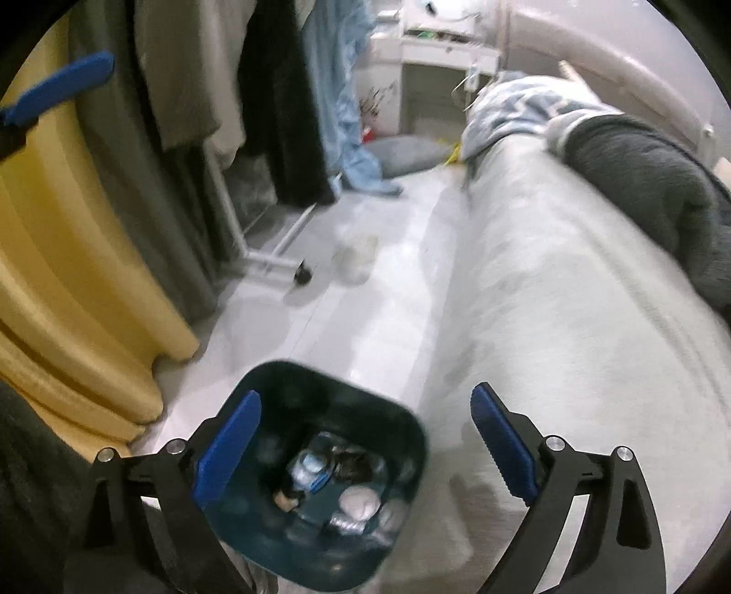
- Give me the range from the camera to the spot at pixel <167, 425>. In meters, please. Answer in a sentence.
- Along the camera's viewing axis, the spot at pixel <167, 425> is 0.52 m out.
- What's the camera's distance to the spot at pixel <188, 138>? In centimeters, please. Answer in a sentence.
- The spot at pixel <188, 138> appears at a camera distance of 27 cm.
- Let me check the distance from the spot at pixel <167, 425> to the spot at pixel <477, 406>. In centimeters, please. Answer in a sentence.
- Taking depth into account, the spot at pixel <167, 425> and the spot at pixel <477, 406> are 71 cm apart.
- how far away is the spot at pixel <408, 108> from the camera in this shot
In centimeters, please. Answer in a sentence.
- From the viewpoint of this photo, the spot at pixel <408, 108> is 133 cm away.
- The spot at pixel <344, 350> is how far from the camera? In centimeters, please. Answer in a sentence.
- Measured from the camera, the spot at pixel <344, 350> is 64 cm away.
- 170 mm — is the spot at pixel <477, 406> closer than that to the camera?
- Yes
